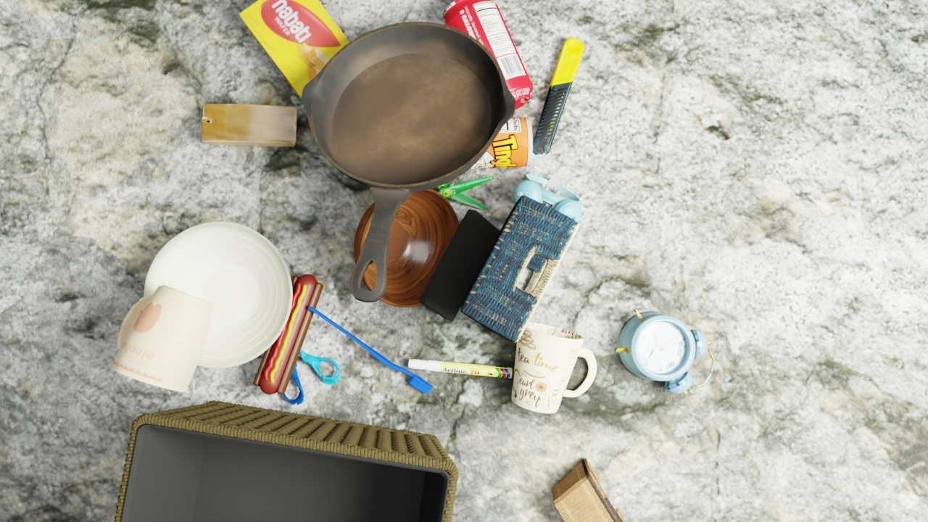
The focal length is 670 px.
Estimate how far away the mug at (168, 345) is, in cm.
75.7
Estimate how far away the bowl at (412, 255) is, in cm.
82.0
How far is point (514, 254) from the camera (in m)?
0.737
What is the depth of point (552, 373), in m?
0.795
